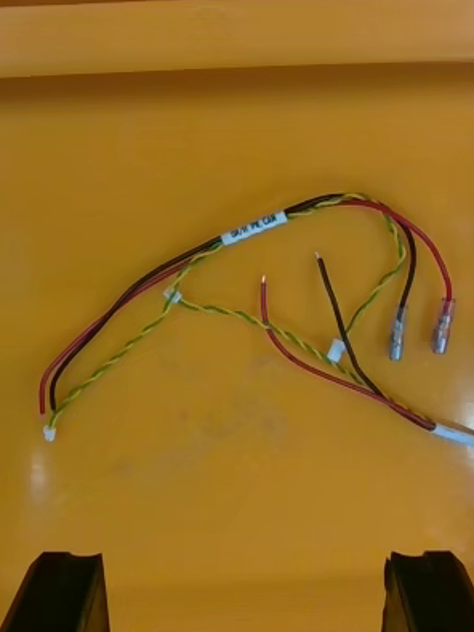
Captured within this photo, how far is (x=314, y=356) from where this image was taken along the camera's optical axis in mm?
245

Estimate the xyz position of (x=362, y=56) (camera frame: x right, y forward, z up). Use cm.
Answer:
(2.9, 14.1, 6.0)

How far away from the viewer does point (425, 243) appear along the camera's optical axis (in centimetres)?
22.8

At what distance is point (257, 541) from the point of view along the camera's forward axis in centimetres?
28.8

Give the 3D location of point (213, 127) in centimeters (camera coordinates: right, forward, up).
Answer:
(-0.8, 20.8, 6.3)

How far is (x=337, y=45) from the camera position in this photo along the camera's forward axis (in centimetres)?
14.0

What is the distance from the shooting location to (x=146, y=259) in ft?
0.746

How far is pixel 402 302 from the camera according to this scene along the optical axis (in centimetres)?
23.7

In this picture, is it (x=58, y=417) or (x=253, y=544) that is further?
(x=253, y=544)

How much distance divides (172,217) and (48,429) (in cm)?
10.1

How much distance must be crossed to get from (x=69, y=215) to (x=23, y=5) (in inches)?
3.62

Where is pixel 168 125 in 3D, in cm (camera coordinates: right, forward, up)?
(-2.3, 20.7, 6.4)

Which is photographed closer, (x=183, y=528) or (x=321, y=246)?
(x=321, y=246)

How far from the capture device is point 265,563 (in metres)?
0.294

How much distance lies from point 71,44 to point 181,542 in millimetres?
219

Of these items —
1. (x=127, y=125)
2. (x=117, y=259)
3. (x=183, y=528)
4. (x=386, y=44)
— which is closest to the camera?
(x=386, y=44)

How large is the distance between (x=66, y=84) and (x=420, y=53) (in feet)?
0.379

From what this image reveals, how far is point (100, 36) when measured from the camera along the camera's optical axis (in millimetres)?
137

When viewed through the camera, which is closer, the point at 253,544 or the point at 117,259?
the point at 117,259

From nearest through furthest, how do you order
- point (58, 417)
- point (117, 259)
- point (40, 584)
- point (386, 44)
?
point (40, 584) → point (386, 44) → point (117, 259) → point (58, 417)

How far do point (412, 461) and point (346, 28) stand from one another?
19.0cm

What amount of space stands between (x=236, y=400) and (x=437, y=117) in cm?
13.0

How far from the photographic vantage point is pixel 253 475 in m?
0.271
